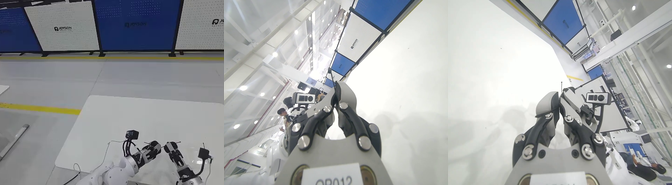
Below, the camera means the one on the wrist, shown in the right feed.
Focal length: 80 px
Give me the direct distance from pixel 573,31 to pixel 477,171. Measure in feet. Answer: Close to 10.7 feet.
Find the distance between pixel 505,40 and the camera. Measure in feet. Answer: It's about 0.9 feet away.
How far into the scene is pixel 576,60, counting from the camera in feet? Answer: Maybe 13.0 feet.
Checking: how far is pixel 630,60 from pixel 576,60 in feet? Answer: About 8.8 feet apart.
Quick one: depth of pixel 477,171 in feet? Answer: Pixel 477,171 sits about 0.4 feet away.
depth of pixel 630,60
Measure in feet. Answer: About 12.8 feet.
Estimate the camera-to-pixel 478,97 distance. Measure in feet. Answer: I'd say 0.5 feet.
